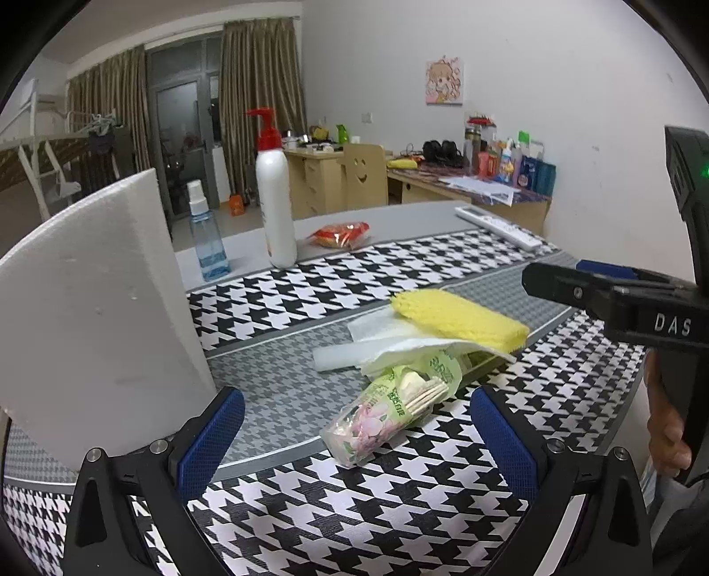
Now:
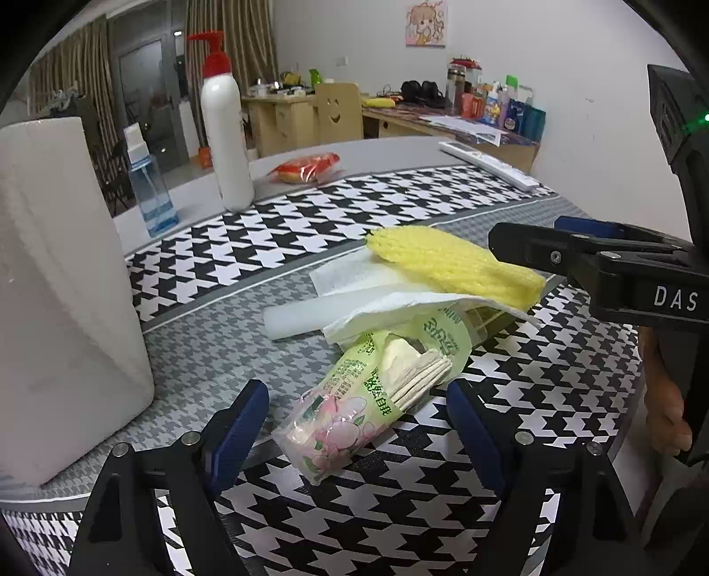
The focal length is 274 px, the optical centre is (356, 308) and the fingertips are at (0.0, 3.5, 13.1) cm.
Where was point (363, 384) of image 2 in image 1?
[387, 396]
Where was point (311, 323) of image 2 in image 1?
[348, 360]
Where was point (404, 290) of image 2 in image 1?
[417, 337]
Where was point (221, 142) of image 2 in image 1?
[273, 208]
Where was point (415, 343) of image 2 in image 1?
[424, 375]
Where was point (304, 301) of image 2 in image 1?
[343, 345]
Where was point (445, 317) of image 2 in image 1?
[444, 355]
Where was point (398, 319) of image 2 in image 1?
[412, 357]
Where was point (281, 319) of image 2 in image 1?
[326, 357]
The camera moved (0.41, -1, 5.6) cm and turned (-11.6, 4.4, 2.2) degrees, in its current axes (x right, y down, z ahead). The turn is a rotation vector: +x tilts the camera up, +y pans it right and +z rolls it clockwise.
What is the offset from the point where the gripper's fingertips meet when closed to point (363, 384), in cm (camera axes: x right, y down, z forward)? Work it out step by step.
Match in image 1: (387, 396)
Lens distortion: small
Corrected for the turn = (387, 396) rotated by (11.6, -4.4, -2.2) degrees = (367, 337)
Disparity in y = 337 - 384 = -47 px
Pixels from centre = 337 - 308 = 29 px
Depth = (focal length · move down - pixels from centre · move ahead) / disparity = (274 · (-1) - 29 · 5.6) / (-47) = (-274 - 162.4) / (-47) = -436.4 / (-47) = 9.3 cm
Right of the camera = (x - centre x) · depth / focal length = (363 - 356) · 9.3 / 274 = 0.2 cm
Down from the camera = (y - centre y) · depth / focal length = (384 - 308) · 9.3 / 274 = 2.6 cm
From the fingertips = (right, down, depth) - fingertips = (0.2, 2.6, 9.3) - (0.0, 3.5, 13.1) = (0.2, -0.9, -3.8) cm
If I closed now, would that point be between the fingertips? maybe
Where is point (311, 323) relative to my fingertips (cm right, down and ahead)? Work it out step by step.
Match in image 1: (348, 360)
Lens distortion: small
Corrected for the turn = (348, 360) rotated by (11.6, -4.4, -2.2) degrees = (328, 305)
Disparity in y = 305 - 323 = -18 px
Pixels from centre = 305 - 308 = -3 px
Depth = (focal length · move down - pixels from centre · move ahead) / disparity = (274 · (-1) - (-3) · 5.6) / (-18) = (-274 - (-16.8)) / (-18) = -257.2 / (-18) = 14.3 cm
Right of the camera = (x - centre x) · depth / focal length = (311 - 356) · 14.3 / 274 = -2.3 cm
Down from the camera = (y - centre y) · depth / focal length = (323 - 308) · 14.3 / 274 = 0.8 cm
From the fingertips = (right, down, depth) - fingertips = (-2.3, 0.8, 14.3) - (0.0, 3.5, 13.1) = (-2.3, -2.7, 1.2) cm
If I closed now, would that point be between the fingertips? no
